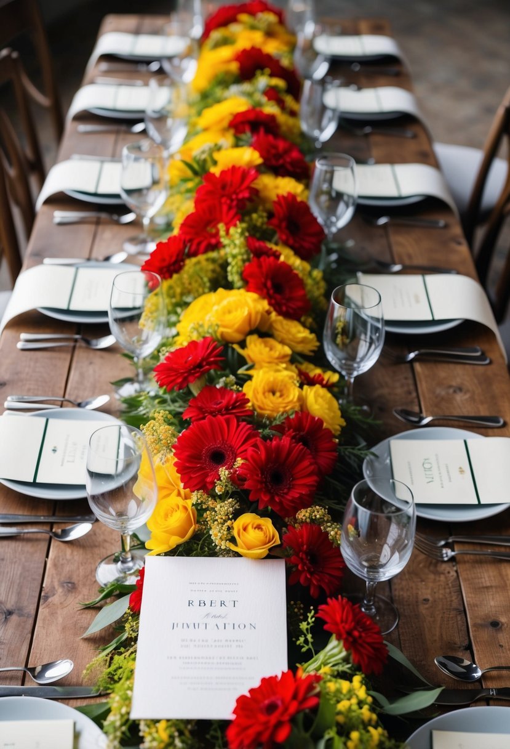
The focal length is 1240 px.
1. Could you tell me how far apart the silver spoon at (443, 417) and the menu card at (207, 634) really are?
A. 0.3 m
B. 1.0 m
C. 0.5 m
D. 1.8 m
C. 0.5 m
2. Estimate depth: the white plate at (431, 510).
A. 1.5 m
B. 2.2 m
A. 1.5 m
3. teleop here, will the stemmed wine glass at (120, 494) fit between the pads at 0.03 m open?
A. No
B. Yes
A. No
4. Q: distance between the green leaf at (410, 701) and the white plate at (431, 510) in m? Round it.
0.3 m
